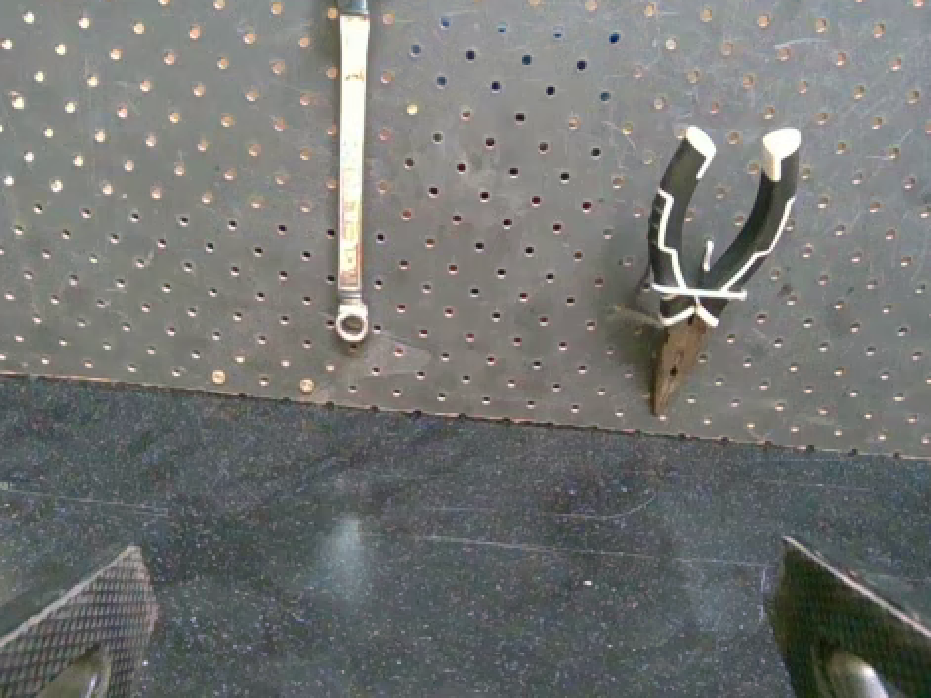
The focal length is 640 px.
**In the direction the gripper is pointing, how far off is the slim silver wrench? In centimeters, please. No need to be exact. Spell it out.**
Twenty-four centimetres

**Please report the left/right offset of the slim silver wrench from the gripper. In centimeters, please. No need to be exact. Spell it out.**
Left by seven centimetres

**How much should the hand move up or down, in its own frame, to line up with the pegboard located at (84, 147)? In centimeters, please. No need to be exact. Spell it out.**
Up by two centimetres

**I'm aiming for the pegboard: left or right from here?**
Left

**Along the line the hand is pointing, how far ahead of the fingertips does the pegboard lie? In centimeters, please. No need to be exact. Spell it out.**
Twenty-five centimetres

